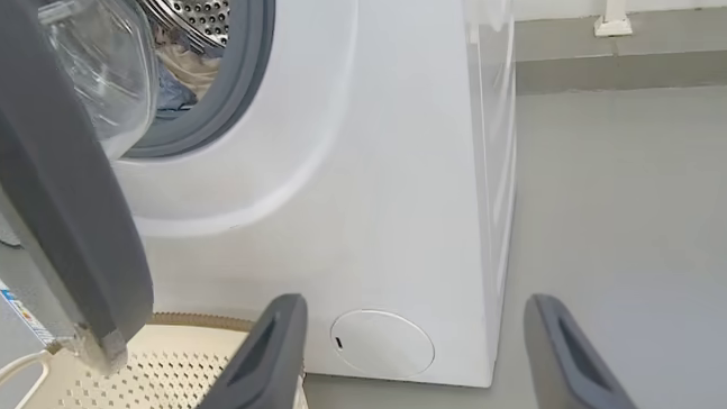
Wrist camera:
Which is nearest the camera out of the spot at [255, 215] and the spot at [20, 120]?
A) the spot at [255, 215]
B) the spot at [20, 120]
B

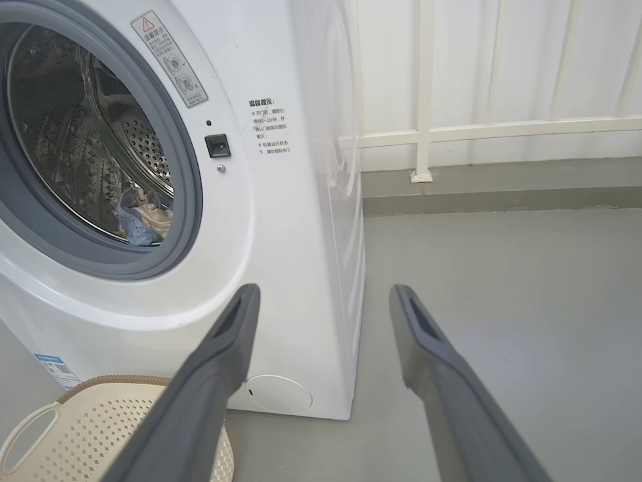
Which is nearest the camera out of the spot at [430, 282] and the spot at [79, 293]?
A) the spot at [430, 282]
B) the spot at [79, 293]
B

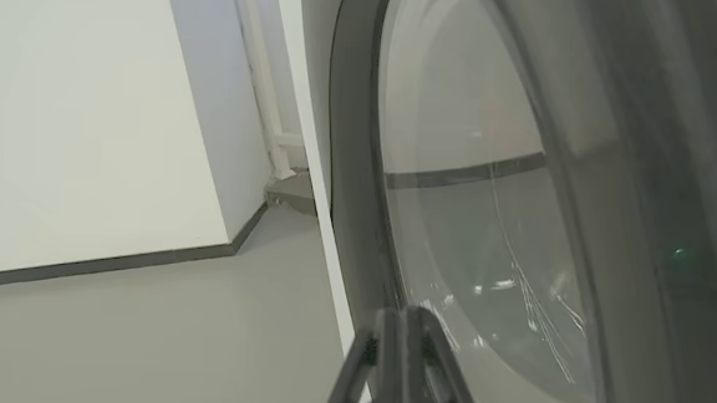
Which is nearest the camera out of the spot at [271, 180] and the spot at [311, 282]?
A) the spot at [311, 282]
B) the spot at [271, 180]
A

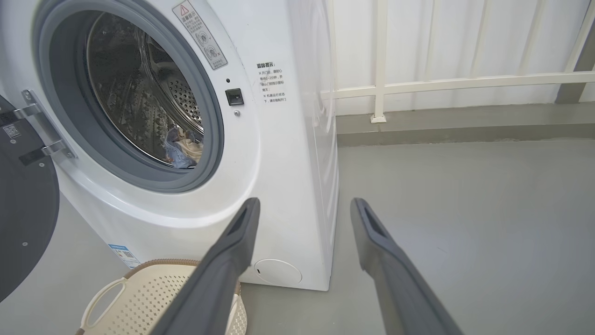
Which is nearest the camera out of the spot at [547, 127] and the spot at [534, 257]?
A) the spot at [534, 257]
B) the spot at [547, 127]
A

